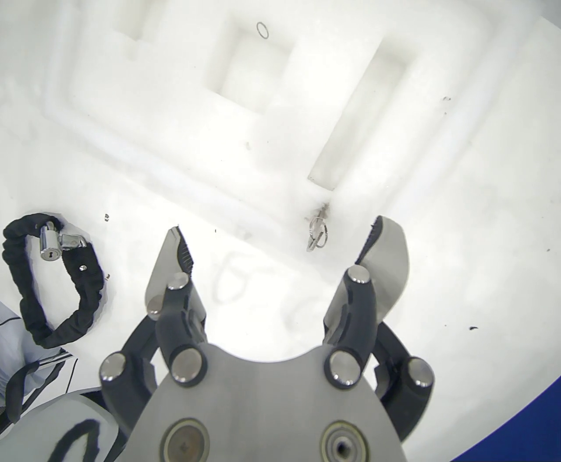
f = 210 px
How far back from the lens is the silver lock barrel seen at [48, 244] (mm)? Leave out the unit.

214

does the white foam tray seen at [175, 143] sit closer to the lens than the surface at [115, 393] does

no

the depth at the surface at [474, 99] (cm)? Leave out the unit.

12.7

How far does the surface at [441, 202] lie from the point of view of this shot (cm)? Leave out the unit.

16.8

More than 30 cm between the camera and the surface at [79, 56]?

no

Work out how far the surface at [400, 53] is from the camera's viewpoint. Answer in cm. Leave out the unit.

12.5

